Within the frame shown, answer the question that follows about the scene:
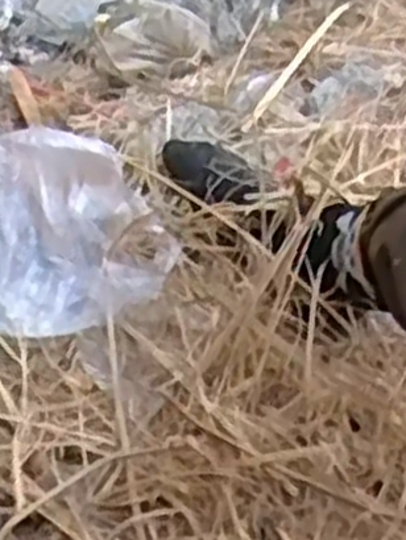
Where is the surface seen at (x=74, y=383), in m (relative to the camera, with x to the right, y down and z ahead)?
(-0.102, 0.089, 0.795)

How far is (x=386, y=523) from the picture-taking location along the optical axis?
702 millimetres

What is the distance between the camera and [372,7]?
3.814ft

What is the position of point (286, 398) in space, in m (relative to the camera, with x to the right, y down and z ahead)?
(0.066, 0.100, 0.789)

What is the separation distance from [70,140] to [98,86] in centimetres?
22.5

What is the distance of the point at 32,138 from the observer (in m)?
0.838

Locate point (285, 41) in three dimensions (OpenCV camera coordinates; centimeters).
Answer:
(9.4, -26.0, 110.0)

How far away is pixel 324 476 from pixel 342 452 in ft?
0.084

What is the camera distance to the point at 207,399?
0.783 meters

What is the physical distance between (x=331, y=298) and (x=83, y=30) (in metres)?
0.483

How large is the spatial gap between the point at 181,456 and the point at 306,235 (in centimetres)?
19.2

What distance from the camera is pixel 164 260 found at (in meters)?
0.830

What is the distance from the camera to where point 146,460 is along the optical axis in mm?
750

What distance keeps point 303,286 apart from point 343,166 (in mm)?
220

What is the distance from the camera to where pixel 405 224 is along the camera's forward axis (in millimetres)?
720

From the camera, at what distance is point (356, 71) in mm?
1056

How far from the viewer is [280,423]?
0.760 metres
